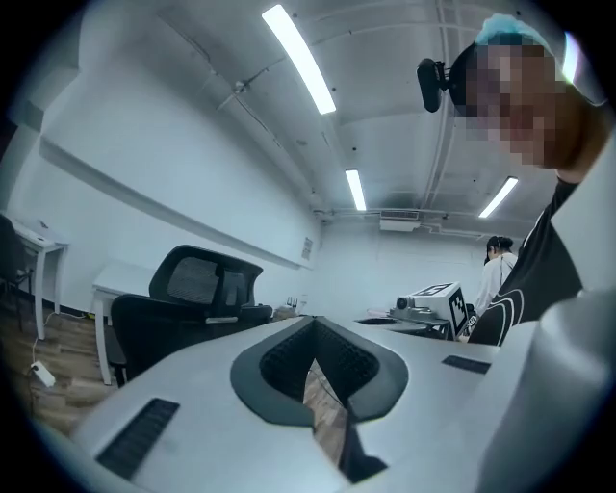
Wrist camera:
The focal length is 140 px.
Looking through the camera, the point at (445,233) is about 9 ft away.
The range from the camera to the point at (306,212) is 12 ft.
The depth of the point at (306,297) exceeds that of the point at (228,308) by 12 ft.
